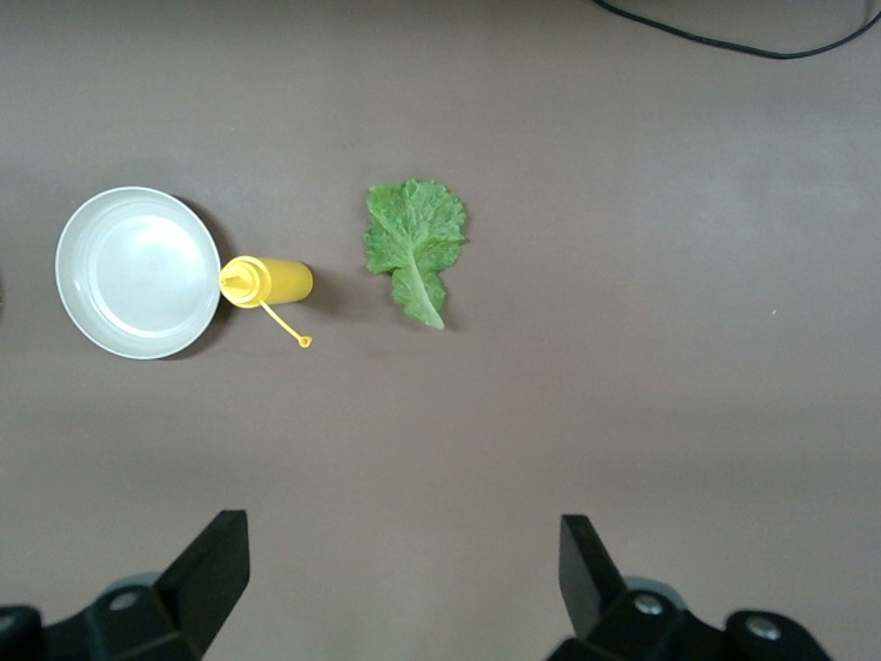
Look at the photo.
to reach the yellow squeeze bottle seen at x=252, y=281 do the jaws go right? No
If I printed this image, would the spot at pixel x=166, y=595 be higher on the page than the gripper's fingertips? No.
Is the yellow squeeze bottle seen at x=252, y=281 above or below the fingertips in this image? The yellow squeeze bottle seen at x=252, y=281 appears above the fingertips in the image.
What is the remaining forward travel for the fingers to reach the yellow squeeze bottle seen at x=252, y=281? Roughly 324 mm ahead of the tips.
